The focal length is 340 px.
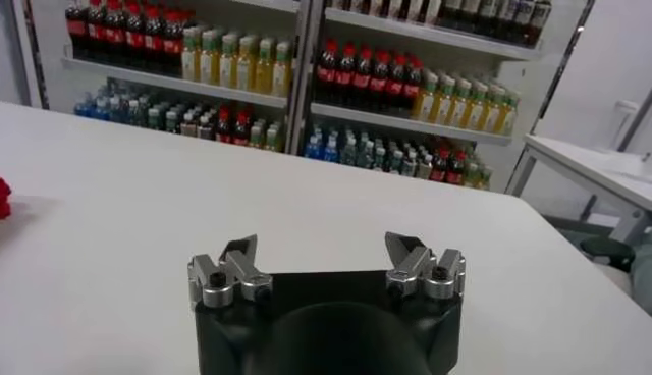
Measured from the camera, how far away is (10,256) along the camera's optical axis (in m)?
0.305

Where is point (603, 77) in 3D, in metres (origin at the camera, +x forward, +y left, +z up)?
(1.881, -1.539, 0.637)

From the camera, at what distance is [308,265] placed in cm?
37.0

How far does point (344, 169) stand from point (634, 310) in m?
0.443

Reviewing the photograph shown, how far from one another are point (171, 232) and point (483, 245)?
408 mm

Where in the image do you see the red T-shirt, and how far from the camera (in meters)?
(3, 196), 0.340 meters

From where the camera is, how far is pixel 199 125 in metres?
1.421

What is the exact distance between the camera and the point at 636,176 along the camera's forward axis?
997 millimetres

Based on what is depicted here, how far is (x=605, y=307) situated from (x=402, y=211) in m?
0.271

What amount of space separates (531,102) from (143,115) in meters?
1.625

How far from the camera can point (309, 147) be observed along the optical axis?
145.1cm

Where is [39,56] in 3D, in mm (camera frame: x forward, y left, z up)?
(1223, 1060, 491)

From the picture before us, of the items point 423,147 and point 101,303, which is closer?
point 101,303

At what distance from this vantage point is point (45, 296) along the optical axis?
275 millimetres

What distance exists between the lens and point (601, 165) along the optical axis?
1041 millimetres

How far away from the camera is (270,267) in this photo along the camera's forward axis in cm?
35.5

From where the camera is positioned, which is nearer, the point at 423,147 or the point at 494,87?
the point at 494,87

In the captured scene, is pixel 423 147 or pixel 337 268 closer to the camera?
pixel 337 268
